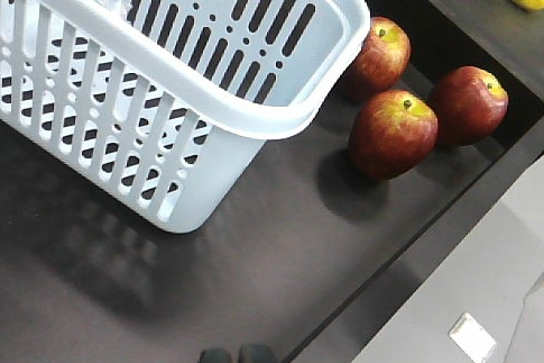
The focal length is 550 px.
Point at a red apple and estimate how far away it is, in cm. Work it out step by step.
Pixel: (395, 129)
Edges: (362, 107), (418, 162)
Size in pixels = √((418 - 362)² + (162 - 107)²) = 78 px
Physical size ≈ 7.0 cm
Distance from the camera = focal length × physical size / size in pixels = 550 × 7.0 / 78 = 49.4 cm
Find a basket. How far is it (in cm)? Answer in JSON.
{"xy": [71, 81], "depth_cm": 33.4}
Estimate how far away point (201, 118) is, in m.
0.286
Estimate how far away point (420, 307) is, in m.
1.510
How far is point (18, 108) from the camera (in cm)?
37.6
